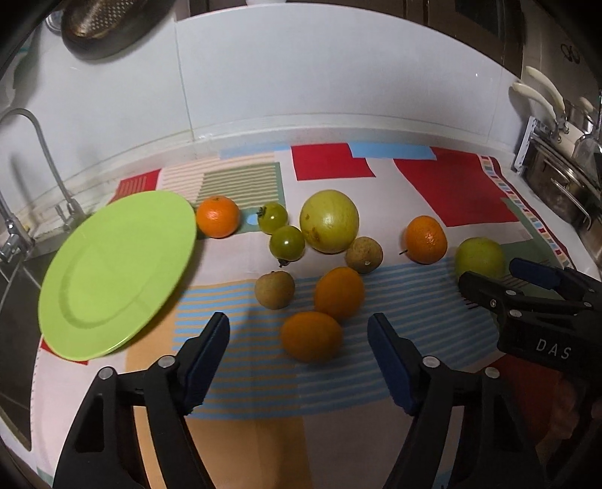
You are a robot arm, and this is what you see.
Q: Would the round lime-green plate near (120, 265) be cut away before the middle if you cropped the photo bit by bit from its right side?
1: yes
2: no
A: 2
Q: Which side of the round lime-green plate near (120, 265) would you tap to send it toward the middle of the picture, left or right?
1: right
2: left
A: 2
